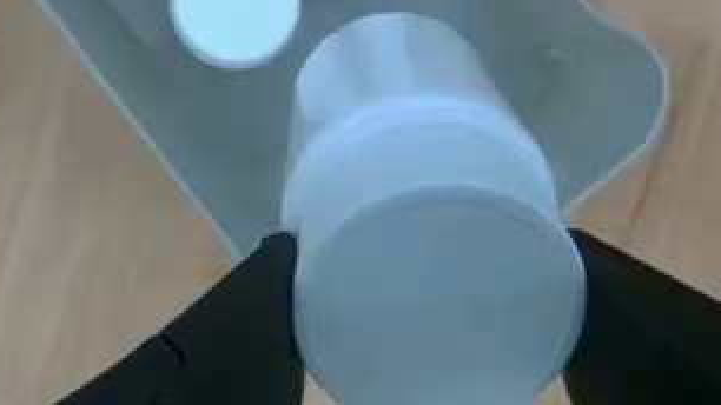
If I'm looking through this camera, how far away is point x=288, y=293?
~9.0 centimeters
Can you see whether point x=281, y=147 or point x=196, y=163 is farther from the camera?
Point x=281, y=147
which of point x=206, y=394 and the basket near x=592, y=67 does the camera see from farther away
The basket near x=592, y=67
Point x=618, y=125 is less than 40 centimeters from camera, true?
Yes
